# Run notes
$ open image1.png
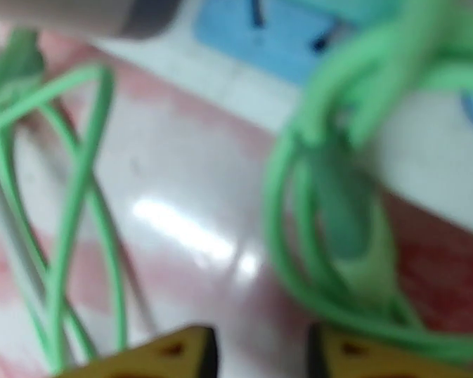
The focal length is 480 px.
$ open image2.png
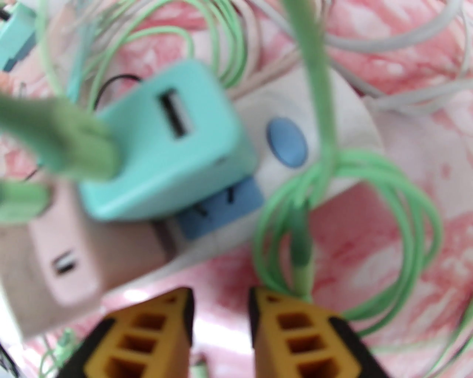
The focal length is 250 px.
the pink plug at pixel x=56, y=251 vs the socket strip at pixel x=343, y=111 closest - The pink plug
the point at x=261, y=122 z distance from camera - 88 mm
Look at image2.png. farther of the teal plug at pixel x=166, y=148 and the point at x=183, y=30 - The point at x=183, y=30
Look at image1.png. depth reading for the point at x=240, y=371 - 119 mm
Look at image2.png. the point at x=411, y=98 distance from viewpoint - 99 mm
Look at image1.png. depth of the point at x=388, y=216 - 98 mm
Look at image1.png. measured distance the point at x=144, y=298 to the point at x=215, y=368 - 40 mm
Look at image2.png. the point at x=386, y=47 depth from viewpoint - 104 mm
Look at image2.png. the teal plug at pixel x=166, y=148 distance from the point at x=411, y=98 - 133 mm
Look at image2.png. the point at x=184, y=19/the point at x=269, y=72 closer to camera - The point at x=269, y=72
